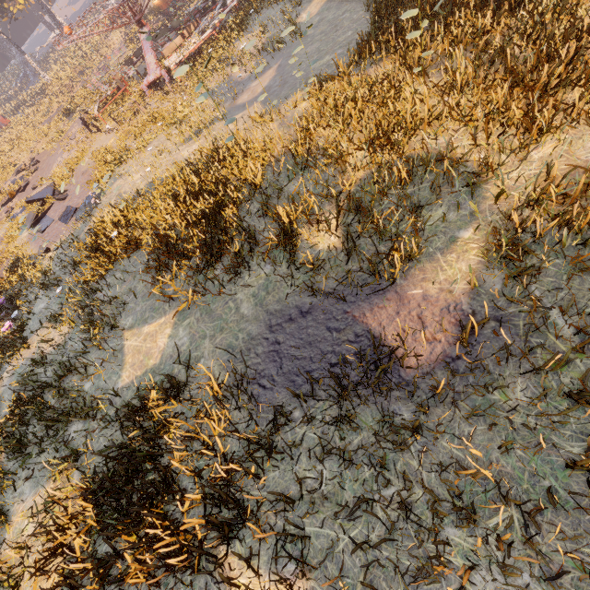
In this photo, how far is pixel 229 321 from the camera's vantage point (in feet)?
16.6

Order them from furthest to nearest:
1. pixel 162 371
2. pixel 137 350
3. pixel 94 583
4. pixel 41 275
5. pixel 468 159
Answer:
1. pixel 41 275
2. pixel 137 350
3. pixel 162 371
4. pixel 468 159
5. pixel 94 583

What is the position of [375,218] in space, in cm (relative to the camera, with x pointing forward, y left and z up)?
(456, -125, 119)

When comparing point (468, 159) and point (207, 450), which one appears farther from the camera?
point (468, 159)

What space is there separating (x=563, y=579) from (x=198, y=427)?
12.4 feet

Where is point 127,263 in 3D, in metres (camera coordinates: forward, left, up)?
(7.43, 4.21, 0.80)

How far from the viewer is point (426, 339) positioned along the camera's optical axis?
3.62 m

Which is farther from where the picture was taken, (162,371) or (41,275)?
(41,275)

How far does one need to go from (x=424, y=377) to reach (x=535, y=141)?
147 inches

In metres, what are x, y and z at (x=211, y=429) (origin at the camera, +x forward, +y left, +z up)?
(3.94, 1.11, -1.79)

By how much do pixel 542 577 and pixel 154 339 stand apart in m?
5.81

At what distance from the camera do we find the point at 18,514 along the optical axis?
15.2 ft

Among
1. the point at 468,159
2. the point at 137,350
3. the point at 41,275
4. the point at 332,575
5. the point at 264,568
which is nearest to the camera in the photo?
the point at 332,575

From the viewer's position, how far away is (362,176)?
538 centimetres

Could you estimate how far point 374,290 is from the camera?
426 cm

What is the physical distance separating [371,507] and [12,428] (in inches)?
285

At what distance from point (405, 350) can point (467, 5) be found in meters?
7.85

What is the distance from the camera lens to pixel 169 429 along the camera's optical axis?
13.5ft

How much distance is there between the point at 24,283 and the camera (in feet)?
38.6

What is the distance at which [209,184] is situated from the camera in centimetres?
732

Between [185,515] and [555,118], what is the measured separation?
23.9ft

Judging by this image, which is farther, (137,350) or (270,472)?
(137,350)

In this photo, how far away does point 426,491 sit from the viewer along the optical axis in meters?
2.64
